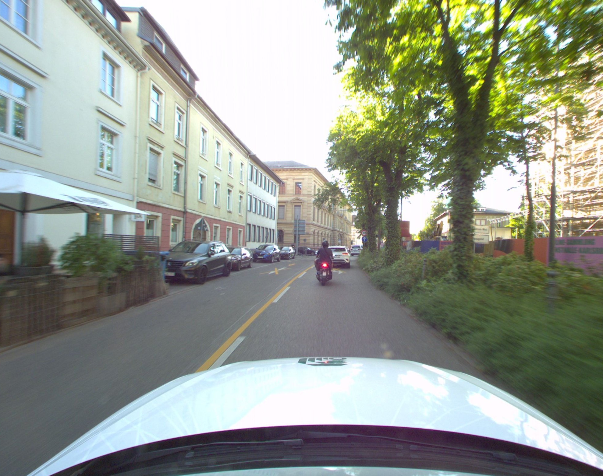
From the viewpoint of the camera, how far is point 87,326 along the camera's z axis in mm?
5807

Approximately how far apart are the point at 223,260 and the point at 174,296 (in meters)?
5.01

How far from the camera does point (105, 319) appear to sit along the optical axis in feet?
21.2

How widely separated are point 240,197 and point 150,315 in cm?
2617

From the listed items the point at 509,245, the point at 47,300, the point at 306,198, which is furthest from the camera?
the point at 306,198

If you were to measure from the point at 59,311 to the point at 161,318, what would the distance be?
5.49 ft

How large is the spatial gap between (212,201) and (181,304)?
1737cm

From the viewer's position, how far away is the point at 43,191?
574 centimetres

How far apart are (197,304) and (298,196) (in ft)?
169

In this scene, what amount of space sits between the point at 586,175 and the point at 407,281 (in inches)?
934

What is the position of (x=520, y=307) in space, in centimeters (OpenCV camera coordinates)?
(310, 97, 398)

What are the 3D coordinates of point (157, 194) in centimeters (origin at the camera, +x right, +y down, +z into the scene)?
(-807, -236, 1712)

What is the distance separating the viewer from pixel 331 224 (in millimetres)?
77451

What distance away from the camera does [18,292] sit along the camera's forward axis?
16.2ft

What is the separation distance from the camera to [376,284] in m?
10.3

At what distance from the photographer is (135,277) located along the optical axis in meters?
7.84

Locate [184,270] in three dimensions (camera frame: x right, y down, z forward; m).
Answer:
(-4.34, 1.19, 11.26)

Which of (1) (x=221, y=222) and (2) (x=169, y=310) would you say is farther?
(1) (x=221, y=222)

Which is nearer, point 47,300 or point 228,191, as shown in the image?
point 47,300

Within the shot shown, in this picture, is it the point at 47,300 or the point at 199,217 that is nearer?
the point at 47,300

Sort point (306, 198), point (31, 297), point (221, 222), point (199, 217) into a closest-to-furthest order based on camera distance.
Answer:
point (31, 297) < point (199, 217) < point (221, 222) < point (306, 198)

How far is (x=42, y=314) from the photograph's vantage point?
5310 millimetres

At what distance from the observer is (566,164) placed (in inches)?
836
